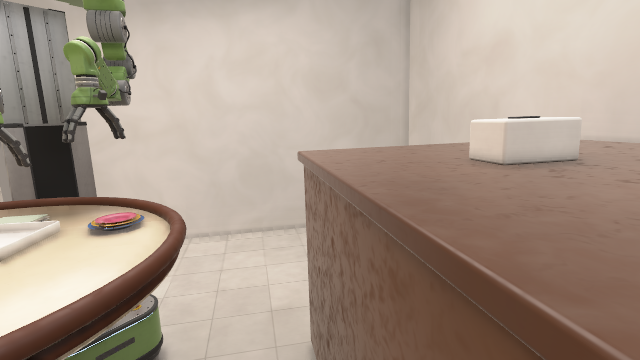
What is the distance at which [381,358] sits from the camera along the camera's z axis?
2.035 ft

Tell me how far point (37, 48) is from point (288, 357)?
1.53 m

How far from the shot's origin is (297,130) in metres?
3.04

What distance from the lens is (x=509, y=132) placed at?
2.714ft

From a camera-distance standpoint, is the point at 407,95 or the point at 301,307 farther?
the point at 407,95

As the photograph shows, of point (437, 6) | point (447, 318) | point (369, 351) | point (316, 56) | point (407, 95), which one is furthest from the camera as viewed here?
point (407, 95)

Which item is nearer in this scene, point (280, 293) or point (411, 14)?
point (280, 293)

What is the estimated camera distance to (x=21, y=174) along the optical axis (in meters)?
1.25

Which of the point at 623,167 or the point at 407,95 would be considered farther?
the point at 407,95

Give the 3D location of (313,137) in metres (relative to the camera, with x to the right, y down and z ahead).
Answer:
(-0.057, -0.376, 3.080)

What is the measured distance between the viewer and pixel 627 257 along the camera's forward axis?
0.30 metres

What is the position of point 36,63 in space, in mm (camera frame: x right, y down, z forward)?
(-1030, -423, 1266)

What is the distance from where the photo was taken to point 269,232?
3.10 metres

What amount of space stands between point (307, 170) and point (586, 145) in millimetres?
1006

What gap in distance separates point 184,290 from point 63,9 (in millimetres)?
2242

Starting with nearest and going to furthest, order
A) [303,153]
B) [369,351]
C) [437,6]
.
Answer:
1. [369,351]
2. [303,153]
3. [437,6]

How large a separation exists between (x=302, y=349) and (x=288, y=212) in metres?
1.71

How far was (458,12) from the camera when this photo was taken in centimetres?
234.6

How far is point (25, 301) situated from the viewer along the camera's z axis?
516 mm

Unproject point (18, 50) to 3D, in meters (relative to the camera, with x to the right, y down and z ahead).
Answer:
(-1.059, -0.455, 1.223)

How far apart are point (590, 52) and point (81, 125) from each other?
2.12 m

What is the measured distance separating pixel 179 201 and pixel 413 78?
7.455 feet

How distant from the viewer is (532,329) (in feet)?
0.79
